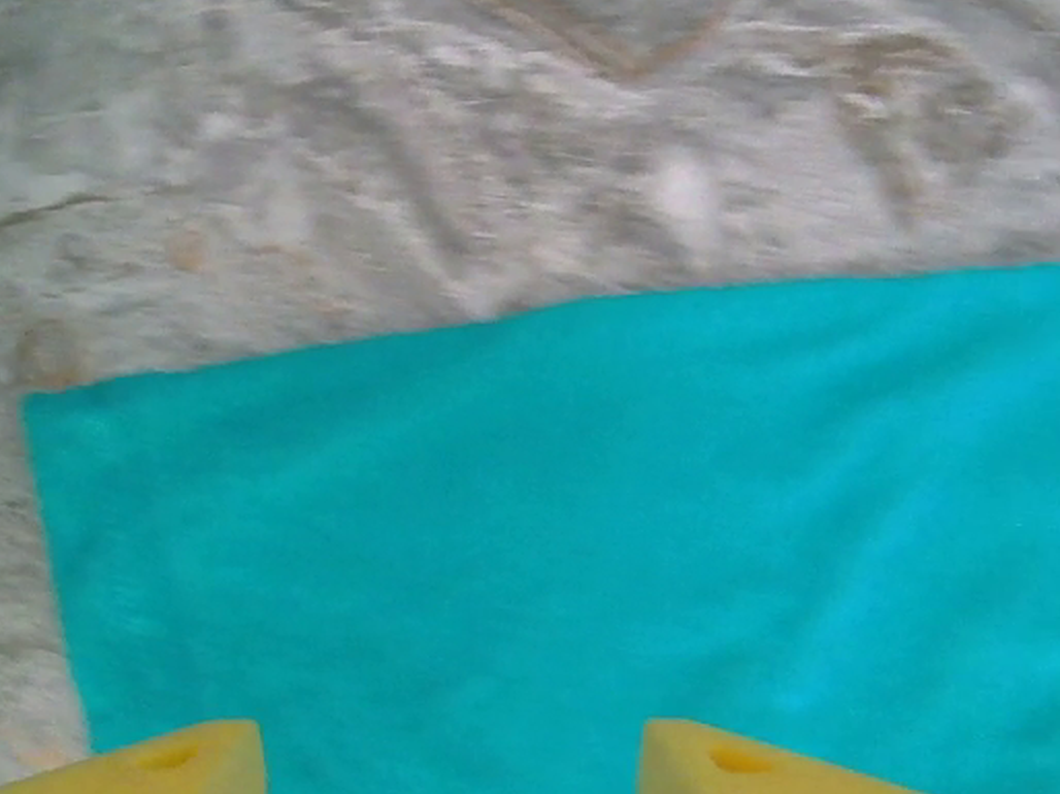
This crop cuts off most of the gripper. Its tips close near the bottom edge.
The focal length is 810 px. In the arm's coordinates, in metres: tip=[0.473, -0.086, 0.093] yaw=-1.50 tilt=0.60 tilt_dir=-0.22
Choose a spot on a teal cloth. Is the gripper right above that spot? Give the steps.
Teal cloth: pixel (780, 512)
Spot straight below the gripper: (380, 680)
Error right in the image ≈ 0.089 m
Error up in the image ≈ 0.034 m
Image right, in the arm's axes = (cos(yaw), sin(yaw)) = (cos(-1.50), sin(-1.50)) = (0.071, -0.997)
Image up, in the arm's axes = (-sin(yaw), cos(yaw)) = (0.997, 0.071)
Move = error right × image right + error up × image up = 0.089 × (0.071, -0.997) + 0.034 × (0.997, 0.071) = (0.040, -0.086) m
New position = tip + move = (0.473, -0.086) + (0.040, -0.086) = (0.513, -0.172) m
Distance to move = √(0.040² + (-0.086)²) = 0.095 m
Lined up (within 0.02 m)? 0.095 ≥ 0.02, so no
